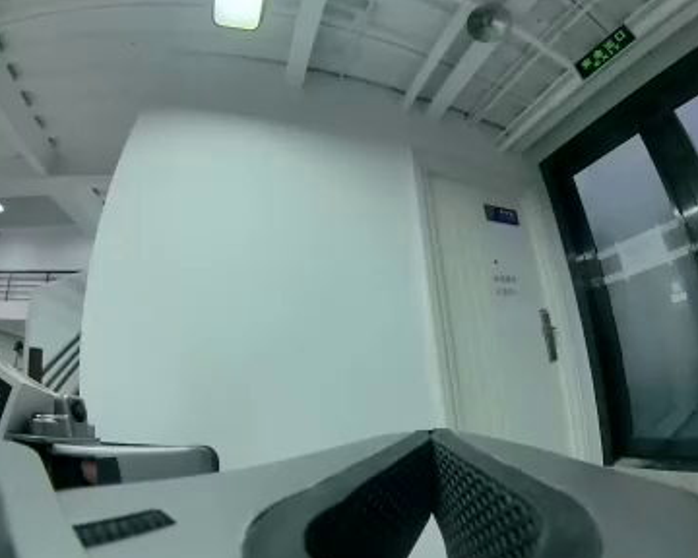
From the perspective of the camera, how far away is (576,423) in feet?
4.237

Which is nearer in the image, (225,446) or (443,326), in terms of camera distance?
(225,446)

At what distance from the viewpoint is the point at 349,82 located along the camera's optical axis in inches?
63.98

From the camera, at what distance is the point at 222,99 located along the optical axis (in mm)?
1354

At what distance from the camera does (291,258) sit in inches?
47.81

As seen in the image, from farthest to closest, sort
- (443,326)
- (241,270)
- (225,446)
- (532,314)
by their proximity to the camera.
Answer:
(532,314) → (443,326) → (241,270) → (225,446)

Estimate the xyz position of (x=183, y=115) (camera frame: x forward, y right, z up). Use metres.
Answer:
(1.277, -0.819, 0.757)

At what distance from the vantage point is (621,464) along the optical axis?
3.808 ft

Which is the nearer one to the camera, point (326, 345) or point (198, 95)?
point (326, 345)

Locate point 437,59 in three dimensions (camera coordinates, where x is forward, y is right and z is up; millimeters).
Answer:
(1298, 400, 1183)

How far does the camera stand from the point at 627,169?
51.03 inches

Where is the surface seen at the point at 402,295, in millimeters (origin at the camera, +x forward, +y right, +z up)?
(1284, 234, -74)

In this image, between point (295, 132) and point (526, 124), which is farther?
point (526, 124)

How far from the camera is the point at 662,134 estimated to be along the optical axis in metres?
1.018

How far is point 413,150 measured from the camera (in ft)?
5.166

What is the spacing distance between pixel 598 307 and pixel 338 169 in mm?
1907

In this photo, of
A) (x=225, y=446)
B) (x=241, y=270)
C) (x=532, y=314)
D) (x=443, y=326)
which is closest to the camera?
(x=225, y=446)

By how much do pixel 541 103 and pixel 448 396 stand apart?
187.7 cm

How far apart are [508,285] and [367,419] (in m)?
1.095

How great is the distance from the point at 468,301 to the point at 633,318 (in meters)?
1.169

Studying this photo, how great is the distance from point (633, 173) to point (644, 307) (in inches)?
35.72

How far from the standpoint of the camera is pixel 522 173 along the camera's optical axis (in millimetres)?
1850

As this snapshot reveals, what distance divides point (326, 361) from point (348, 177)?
860 mm
